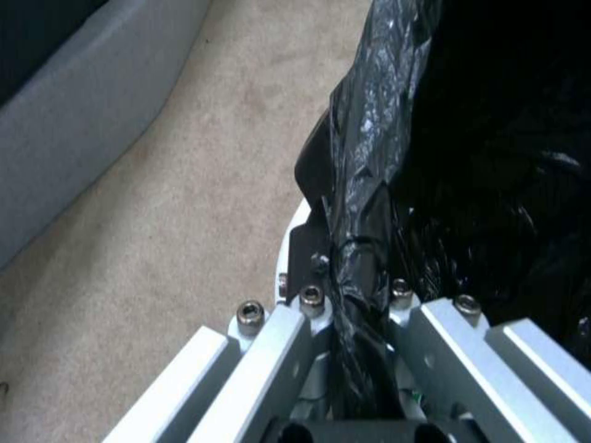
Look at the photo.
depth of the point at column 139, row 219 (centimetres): 55.4
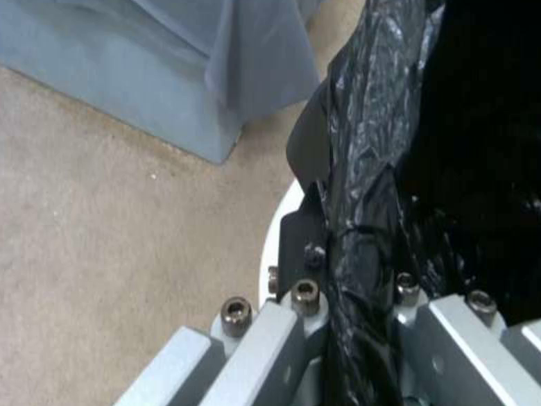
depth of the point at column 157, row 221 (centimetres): 51.5
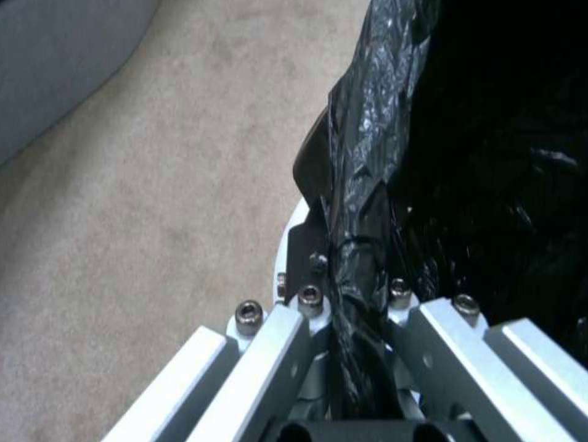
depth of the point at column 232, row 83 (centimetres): 70.8
